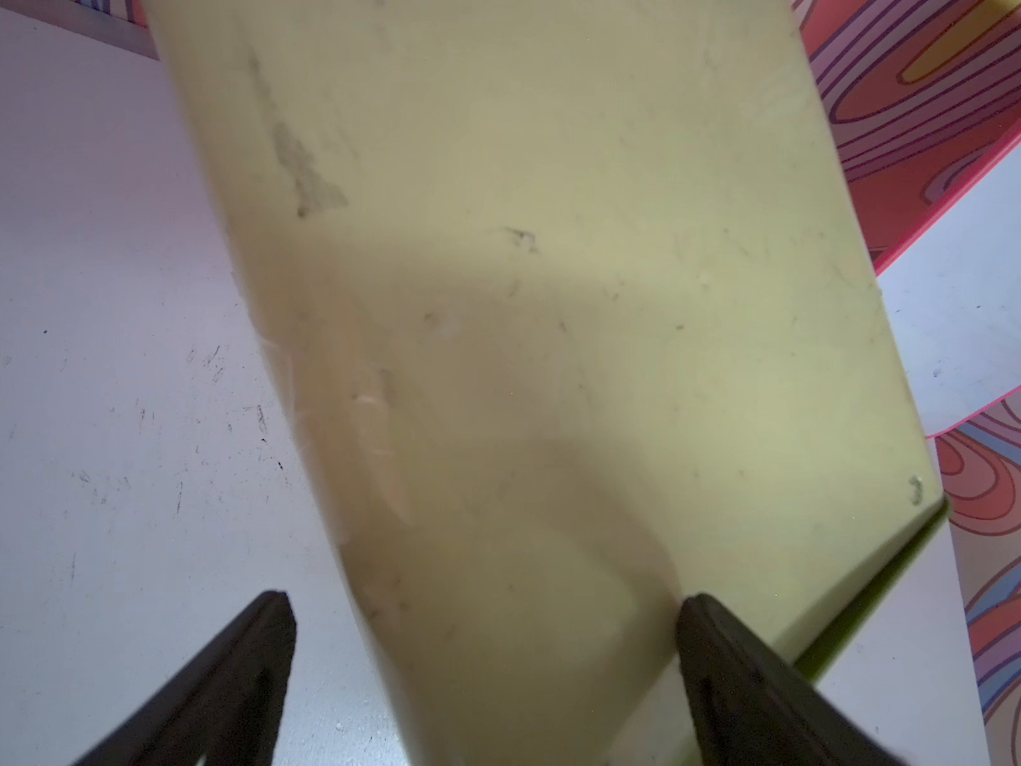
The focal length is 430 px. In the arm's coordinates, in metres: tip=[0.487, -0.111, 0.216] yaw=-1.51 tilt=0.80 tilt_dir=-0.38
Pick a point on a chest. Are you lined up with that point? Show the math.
Chest: pixel (543, 265)
Going straight down, the gripper lands at: (493, 620)
Offset right in the picture ≈ 0.003 m
Offset up in the picture ≈ 0.071 m
Picture right, in the arm's axes = (cos(yaw), sin(yaw)) = (cos(-1.51), sin(-1.51)) = (0.061, -0.998)
Picture up, in the arm's axes = (-sin(yaw), cos(yaw)) = (0.998, 0.061)
Move = offset right * picture right + offset up * picture up = 0.003 * (0.061, -0.998) + 0.071 * (0.998, 0.061) = (0.071, 0.001) m
New position = tip + move = (0.487, -0.111) + (0.071, 0.001) = (0.558, -0.110) m
Distance to move = sqrt(0.071^2 + 0.001^2) = 0.071 m
Lined up (within 0.02 m)? 0.071 >= 0.02, so no
